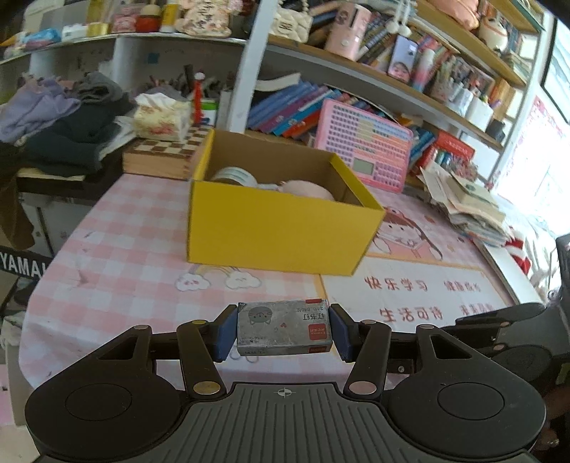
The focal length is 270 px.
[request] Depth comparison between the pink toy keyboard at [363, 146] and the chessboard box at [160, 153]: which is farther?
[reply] the pink toy keyboard
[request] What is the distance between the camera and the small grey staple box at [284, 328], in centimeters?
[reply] roughly 13.4 centimeters
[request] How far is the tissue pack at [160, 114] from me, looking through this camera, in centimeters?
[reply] roughly 46.3 centimeters
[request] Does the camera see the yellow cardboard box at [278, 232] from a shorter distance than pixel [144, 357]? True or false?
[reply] false
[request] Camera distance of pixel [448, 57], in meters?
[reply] roughly 0.580 meters
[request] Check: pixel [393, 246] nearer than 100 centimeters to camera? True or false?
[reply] true
